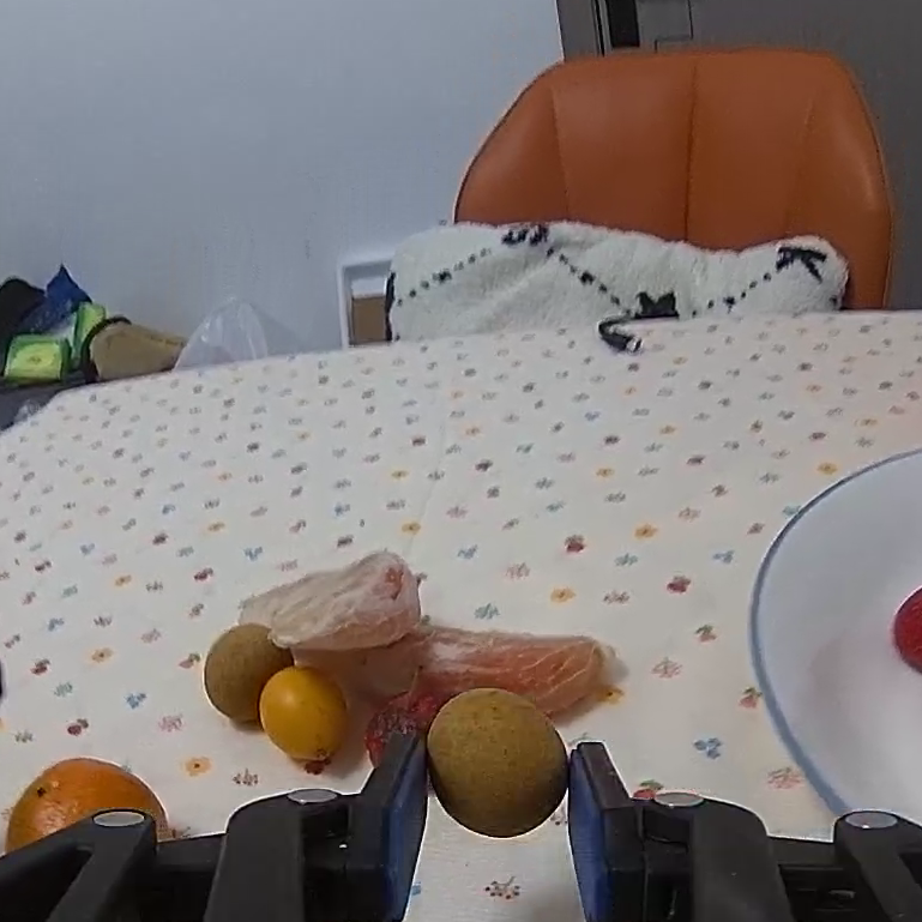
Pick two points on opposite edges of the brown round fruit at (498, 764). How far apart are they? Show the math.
True size ≈ 2.3 cm
Edge pixels: (483, 690), (512, 834)
Apparent size = √((512 - 483)² + (834 - 690)²) = 147 px
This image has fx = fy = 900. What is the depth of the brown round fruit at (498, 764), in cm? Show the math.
Depth = focal length × true size / apparent size = 900 × 2.3 / 147 = 14.1 cm
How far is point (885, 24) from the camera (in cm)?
135.9
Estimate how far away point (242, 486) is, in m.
0.398
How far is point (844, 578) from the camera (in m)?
0.233
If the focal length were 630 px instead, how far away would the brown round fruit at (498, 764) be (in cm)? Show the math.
Depth = focal length × true size / apparent size = 630 × 2.3 / 147 = 9.9 cm
